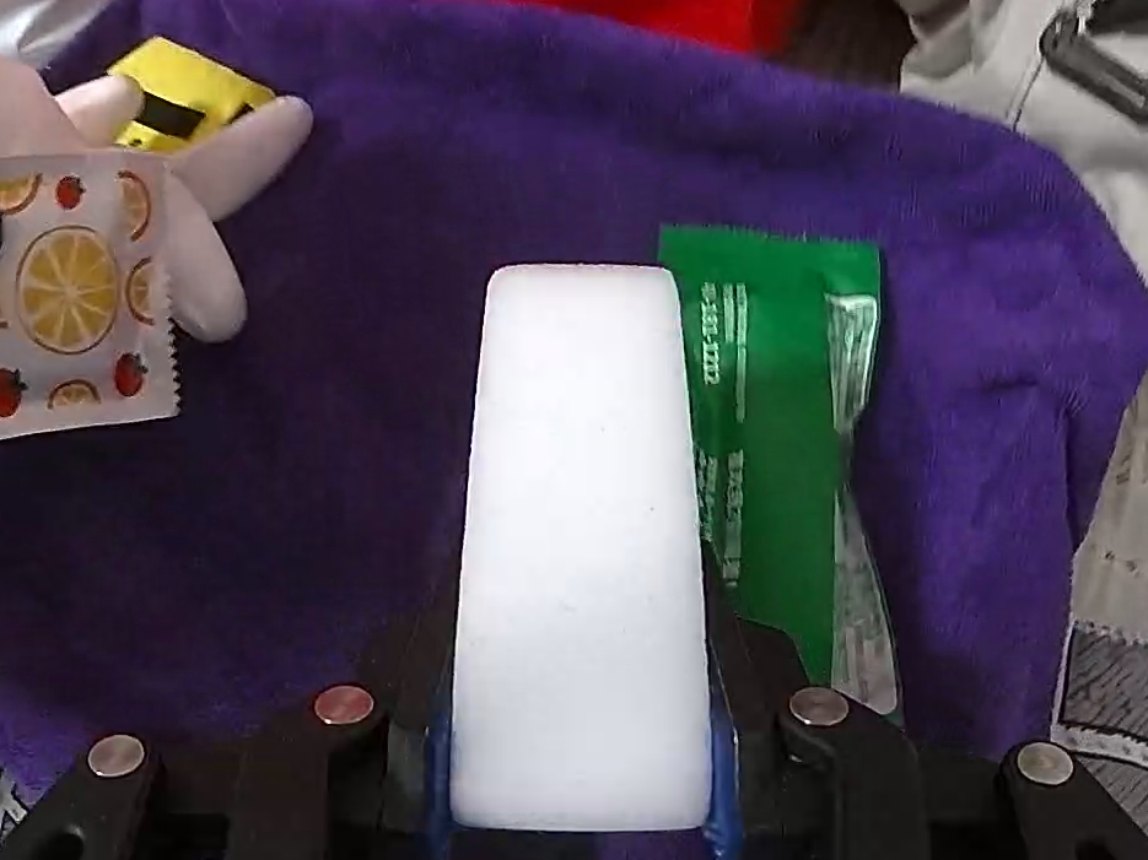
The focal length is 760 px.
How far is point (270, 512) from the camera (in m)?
0.16
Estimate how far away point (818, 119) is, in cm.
17.1
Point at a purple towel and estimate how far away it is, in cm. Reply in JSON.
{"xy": [187, 573], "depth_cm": 15.0}
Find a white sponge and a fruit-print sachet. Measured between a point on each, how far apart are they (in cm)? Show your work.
White sponge: pixel (582, 661), depth ≈ 8.2 cm
Fruit-print sachet: pixel (58, 340), depth ≈ 13.7 cm
Offset in the image plane ≈ 12.1 cm
Depth offset = 13.7 − 8.2 = 5.5 cm
Straight-line distance = √(offset in the image plane² + depth offset²) = √(12.1² + 5.5²) = 13.3 cm
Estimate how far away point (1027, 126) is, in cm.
15.1
